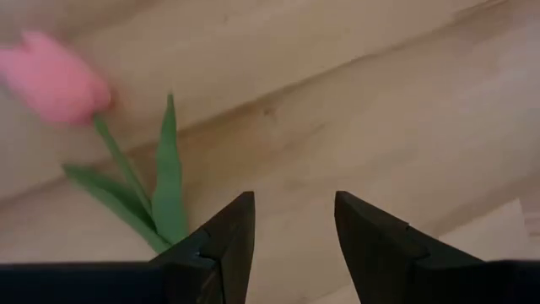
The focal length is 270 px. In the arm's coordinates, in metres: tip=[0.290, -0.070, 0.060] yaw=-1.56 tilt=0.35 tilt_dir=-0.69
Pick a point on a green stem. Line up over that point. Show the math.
Green stem: pixel (121, 160)
Going straight down, the gripper lands at: (263, 174)
Error right in the picture: about -0.085 m
Error up in the picture: about 0.012 m
Picture right, in the arm's axes = (cos(yaw), sin(yaw)) = (cos(-1.56), sin(-1.56)) = (0.011, -1.000)
Picture up, in the arm's axes = (-sin(yaw), cos(yaw)) = (1.000, 0.011)
Move = error right * picture right + error up * picture up = -0.085 * (0.011, -1.000) + 0.012 * (1.000, 0.011) = (0.011, 0.085) m
Goal = tip + move = (0.290, -0.070) + (0.011, 0.085) = (0.301, 0.015) m
Length of the move = sqrt(0.011^2 + 0.085^2) = 0.086 m
Already lined up (within 0.02 m)? 0.086 >= 0.02, so no
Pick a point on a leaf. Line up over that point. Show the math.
Leaf: pixel (89, 178)
Going straight down, the gripper lands at: (263, 174)
Error right in the picture: about -0.103 m
Error up in the picture: about 0.001 m
Picture right, in the arm's axes = (cos(yaw), sin(yaw)) = (cos(-1.56), sin(-1.56)) = (0.011, -1.000)
Picture up, in the arm's axes = (-sin(yaw), cos(yaw)) = (1.000, 0.011)
Move = error right * picture right + error up * picture up = -0.103 * (0.011, -1.000) + 0.001 * (1.000, 0.011) = (0.000, 0.103) m
Goal = tip + move = (0.290, -0.070) + (0.000, 0.103) = (0.290, 0.033) m
Length of the move = sqrt(0.000^2 + 0.103^2) = 0.103 m
Already lined up (within 0.02 m)? 0.103 >= 0.02, so no
